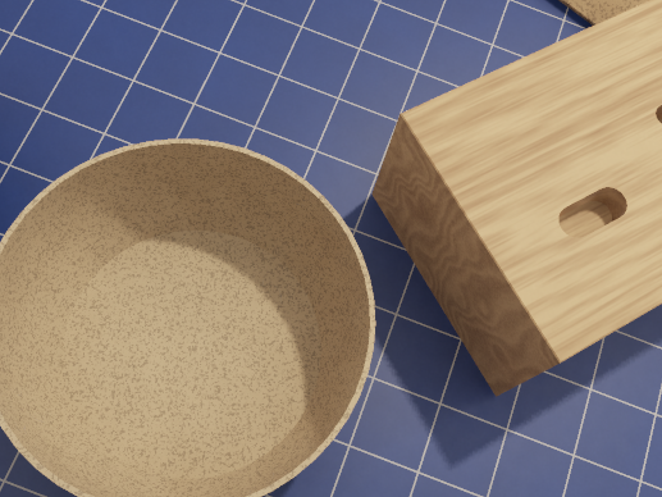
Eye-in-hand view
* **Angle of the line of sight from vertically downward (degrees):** 22 degrees
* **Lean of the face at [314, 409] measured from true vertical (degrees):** 29 degrees
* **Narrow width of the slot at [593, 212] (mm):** 13 mm
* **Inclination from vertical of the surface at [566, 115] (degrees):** 90 degrees
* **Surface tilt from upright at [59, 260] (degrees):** 19 degrees
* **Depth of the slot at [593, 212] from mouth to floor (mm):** 12 mm
